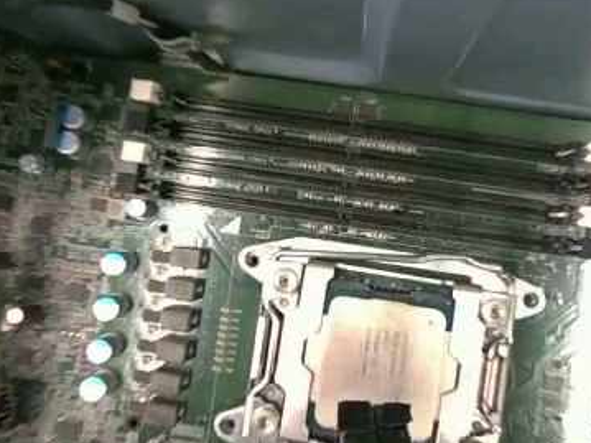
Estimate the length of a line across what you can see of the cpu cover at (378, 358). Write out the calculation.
Real span ≈ 8.3 cm
Endpoints: (254, 344), (508, 373)
Apparent span = √((508 − 254)² + (373 − 344)²) = 256 px
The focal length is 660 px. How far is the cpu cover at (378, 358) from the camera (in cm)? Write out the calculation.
Depth = focal length × real span ÷ apparent span = 660 × 8.3 ÷ 256 = 21.4 cm
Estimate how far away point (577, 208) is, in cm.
20.7
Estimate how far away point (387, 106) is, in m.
0.224
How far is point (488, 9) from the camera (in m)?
0.143
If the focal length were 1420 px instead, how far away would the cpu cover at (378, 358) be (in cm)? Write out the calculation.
Depth = focal length × real span ÷ apparent span = 1420 × 8.3 ÷ 256 = 46.0 cm
